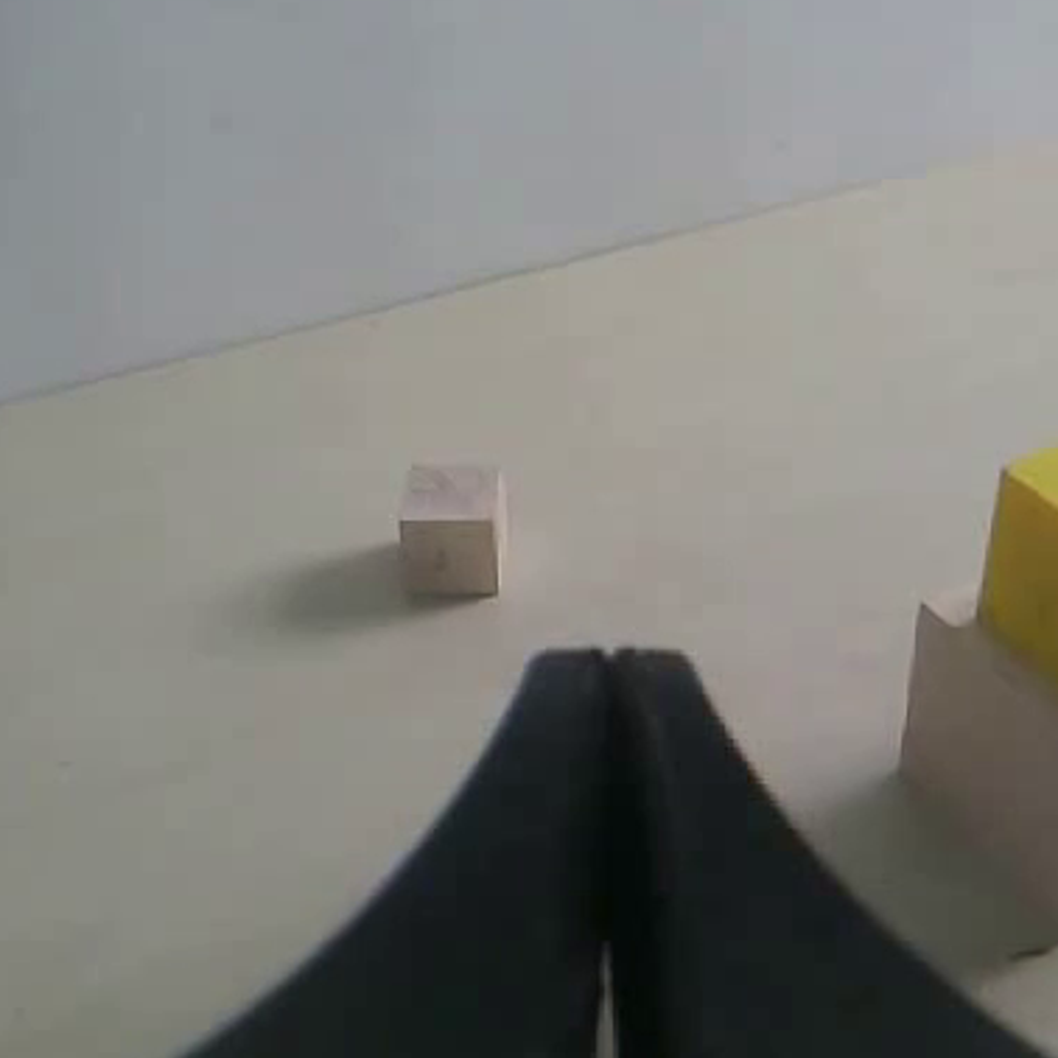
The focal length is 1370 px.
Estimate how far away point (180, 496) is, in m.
0.635
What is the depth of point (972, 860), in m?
0.457
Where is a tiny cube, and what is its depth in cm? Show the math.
Location: (454, 505)
Endpoints: (453, 466), (453, 594)
Apparent size = 594 - 466 = 128 px
Real size ~ 5.3 cm
Distance = focal length * real size / apparent size = 1370 * 5.3 / 128 = 56.7 cm
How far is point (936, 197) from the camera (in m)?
0.874
